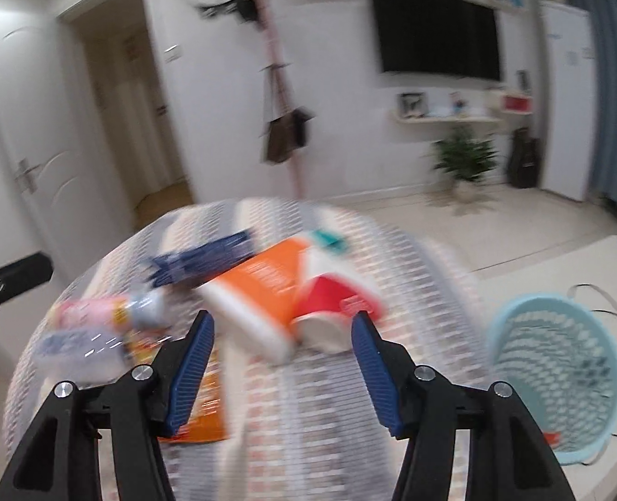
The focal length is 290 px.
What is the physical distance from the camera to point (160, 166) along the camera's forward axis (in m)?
2.81

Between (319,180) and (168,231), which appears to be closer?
(168,231)

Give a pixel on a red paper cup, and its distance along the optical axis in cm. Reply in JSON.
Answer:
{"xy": [331, 313], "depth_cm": 20.8}

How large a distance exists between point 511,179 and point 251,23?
7.425ft

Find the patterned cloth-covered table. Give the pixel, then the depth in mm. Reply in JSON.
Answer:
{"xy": [331, 433], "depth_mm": 177}

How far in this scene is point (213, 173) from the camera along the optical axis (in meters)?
1.73

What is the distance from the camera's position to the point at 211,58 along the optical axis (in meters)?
1.31

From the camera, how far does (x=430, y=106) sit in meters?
1.63

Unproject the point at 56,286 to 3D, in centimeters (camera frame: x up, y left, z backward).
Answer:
(-19.4, 131.3, -104.5)

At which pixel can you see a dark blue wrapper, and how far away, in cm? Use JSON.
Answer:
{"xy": [202, 258], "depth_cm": 28.0}

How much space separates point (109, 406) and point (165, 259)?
0.24 m

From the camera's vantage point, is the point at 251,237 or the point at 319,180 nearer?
the point at 251,237

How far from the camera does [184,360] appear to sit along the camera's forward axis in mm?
80

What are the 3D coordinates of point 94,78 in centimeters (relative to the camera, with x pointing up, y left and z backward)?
(160.7, 194.1, -170.4)

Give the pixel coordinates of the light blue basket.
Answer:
(558, 364)

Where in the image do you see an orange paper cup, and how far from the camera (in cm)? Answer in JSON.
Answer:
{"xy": [257, 290], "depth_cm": 23.1}

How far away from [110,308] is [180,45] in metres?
1.69

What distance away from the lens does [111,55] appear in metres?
1.86

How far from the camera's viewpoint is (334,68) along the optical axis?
1454 millimetres

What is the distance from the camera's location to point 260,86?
146.2 centimetres

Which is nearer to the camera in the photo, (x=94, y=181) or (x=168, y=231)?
(x=168, y=231)

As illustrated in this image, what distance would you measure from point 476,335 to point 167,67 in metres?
1.86
